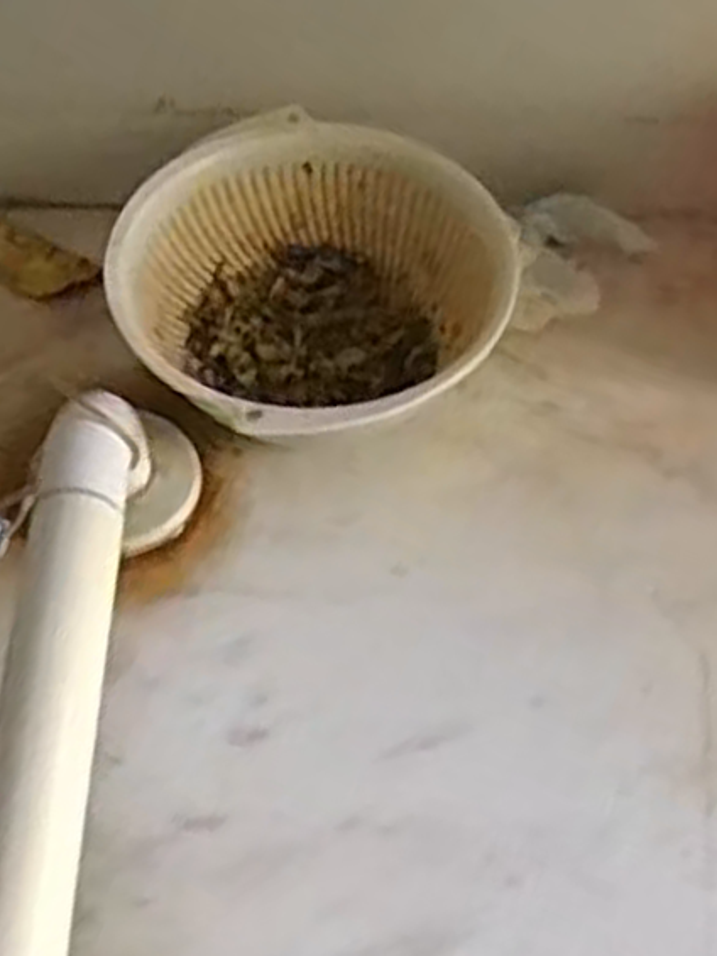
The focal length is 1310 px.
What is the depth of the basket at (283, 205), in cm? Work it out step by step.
Endpoints: (103, 273), (521, 273)
Actual span ≈ 19.4 cm
Span in pixels = 521 - 103 = 418 px
Depth = focal length × actual span / span in pixels = 1310 × 19.4 / 418 = 60.8 cm
